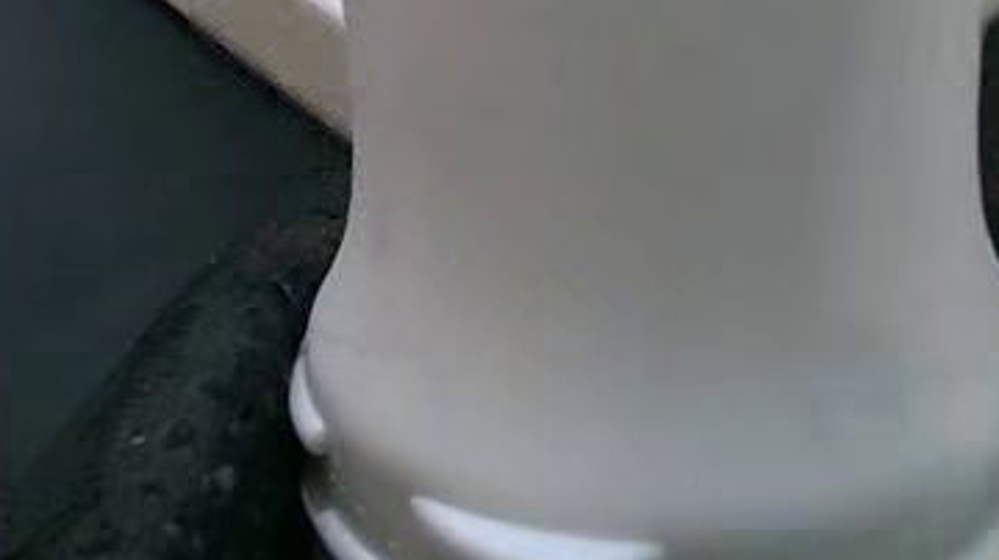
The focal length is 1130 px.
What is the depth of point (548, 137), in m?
0.057
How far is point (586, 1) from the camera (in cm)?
5.5
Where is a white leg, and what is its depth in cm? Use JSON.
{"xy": [664, 400], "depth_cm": 5.7}
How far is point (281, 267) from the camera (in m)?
0.075
